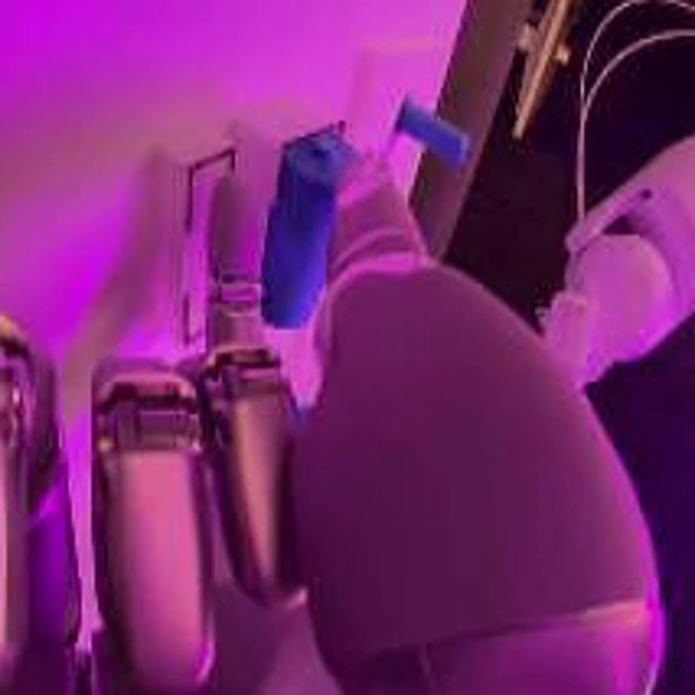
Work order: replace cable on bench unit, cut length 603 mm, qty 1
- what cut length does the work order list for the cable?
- The work order lists a cut length of 603 mm.
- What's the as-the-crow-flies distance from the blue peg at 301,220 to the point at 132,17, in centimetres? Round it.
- About 8 centimeters.
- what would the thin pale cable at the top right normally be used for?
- carrying power or signals
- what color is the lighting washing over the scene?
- The scene is lit in a strong purple-pink.
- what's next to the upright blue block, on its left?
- A slim, shiny metallic finger-like part is next to it on the left.
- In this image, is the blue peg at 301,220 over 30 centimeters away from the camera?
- Nope.
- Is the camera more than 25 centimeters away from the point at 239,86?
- Nope.
